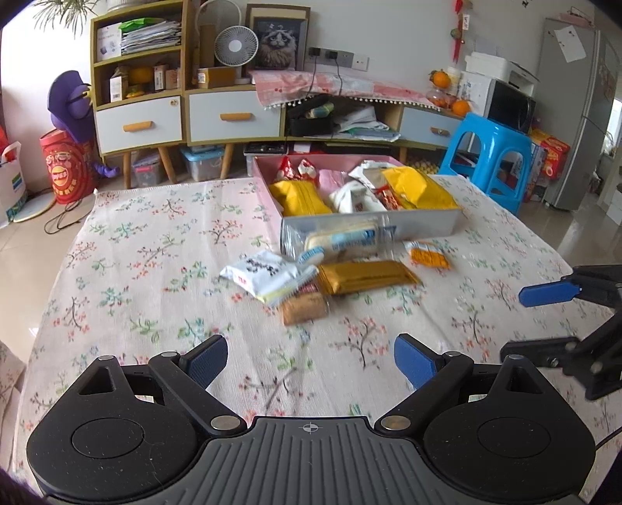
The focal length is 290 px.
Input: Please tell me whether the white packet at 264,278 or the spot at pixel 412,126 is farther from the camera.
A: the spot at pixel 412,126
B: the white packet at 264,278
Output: A
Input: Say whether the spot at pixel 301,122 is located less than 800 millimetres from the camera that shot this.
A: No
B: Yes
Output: A
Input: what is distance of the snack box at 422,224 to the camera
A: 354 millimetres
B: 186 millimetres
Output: A
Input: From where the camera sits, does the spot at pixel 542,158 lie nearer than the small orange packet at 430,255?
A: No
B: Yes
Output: A
